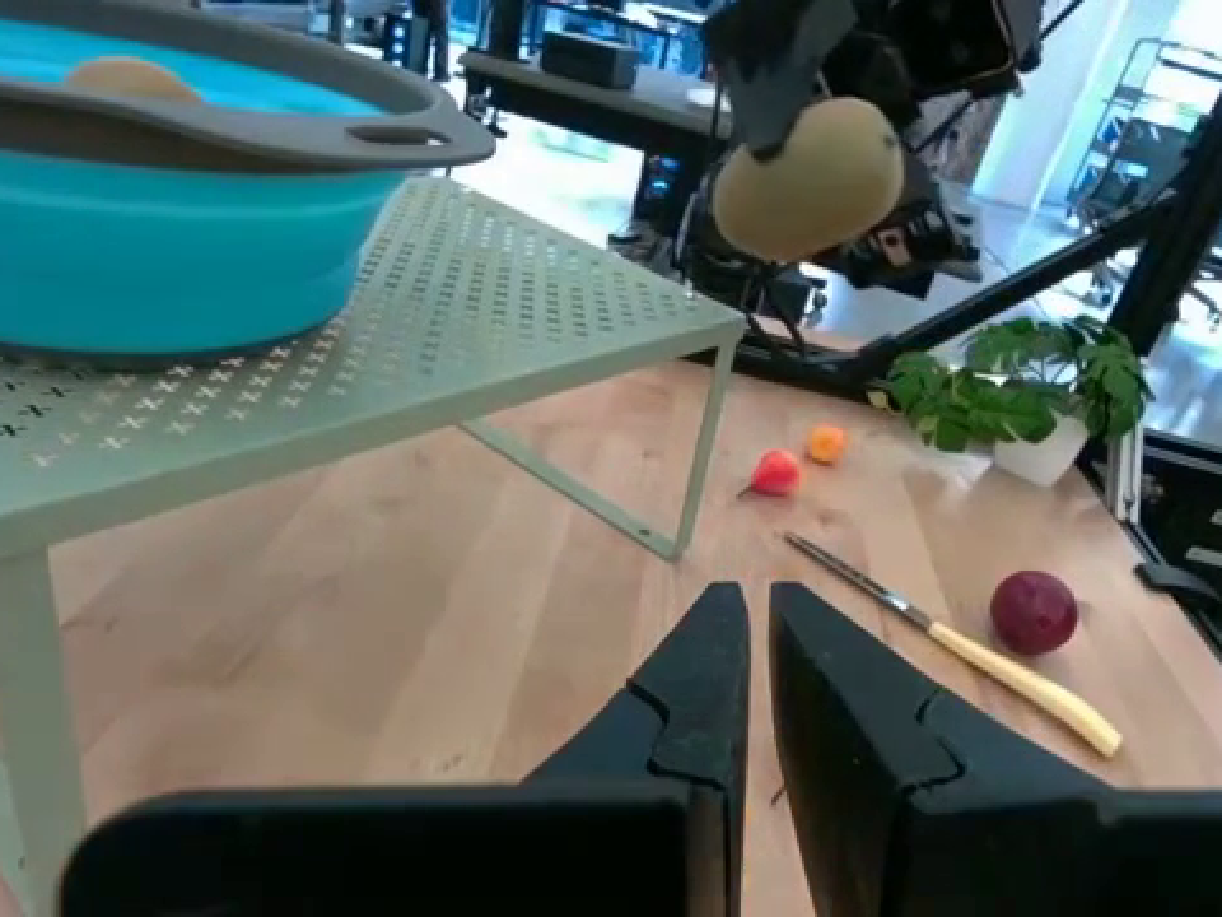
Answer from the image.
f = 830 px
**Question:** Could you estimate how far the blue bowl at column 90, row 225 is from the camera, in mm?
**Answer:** 190 mm or so.

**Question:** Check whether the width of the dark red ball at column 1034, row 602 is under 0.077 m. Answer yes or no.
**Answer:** Yes

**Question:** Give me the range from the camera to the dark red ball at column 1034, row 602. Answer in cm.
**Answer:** The dark red ball at column 1034, row 602 sits about 46.2 cm away.

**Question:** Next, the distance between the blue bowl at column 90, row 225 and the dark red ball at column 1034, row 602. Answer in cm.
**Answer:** It comes to 45.4 cm.

